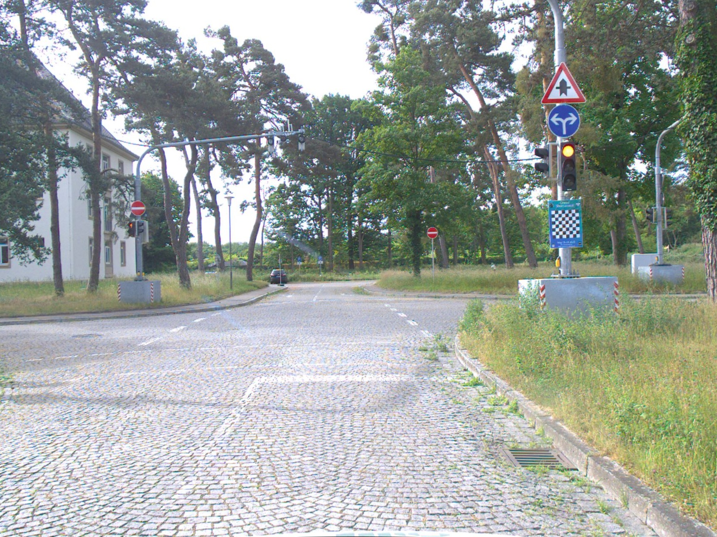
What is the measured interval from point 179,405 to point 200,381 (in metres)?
1.71

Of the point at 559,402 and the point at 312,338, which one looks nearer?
the point at 559,402

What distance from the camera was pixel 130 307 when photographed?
2849cm

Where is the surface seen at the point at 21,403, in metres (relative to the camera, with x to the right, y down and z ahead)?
(-4.43, 1.70, 9.50)

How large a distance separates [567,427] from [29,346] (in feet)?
44.9

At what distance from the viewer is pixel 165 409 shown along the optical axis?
8043mm

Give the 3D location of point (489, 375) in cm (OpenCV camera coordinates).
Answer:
(174, 136, 965)

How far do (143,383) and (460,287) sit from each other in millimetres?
27712

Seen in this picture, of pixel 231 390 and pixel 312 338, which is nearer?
pixel 231 390

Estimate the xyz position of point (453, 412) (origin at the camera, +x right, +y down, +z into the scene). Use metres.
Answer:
(1.00, 1.46, 7.67)

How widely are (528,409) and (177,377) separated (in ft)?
17.7

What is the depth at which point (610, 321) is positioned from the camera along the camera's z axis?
10815 millimetres

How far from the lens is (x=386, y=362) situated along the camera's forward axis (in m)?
11.7

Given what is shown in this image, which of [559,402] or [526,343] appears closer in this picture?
[559,402]

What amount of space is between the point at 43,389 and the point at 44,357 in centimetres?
408

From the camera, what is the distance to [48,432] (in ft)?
24.1

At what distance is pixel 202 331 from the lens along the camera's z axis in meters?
18.4

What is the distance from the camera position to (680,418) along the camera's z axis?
5339 mm

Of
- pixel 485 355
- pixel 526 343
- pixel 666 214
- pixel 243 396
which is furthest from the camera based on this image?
pixel 666 214

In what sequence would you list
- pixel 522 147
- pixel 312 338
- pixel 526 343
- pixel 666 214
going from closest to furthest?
1. pixel 526 343
2. pixel 312 338
3. pixel 666 214
4. pixel 522 147

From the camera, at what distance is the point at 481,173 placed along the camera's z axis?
75843mm

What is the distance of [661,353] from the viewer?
897cm

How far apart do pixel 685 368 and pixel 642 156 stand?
41501 millimetres
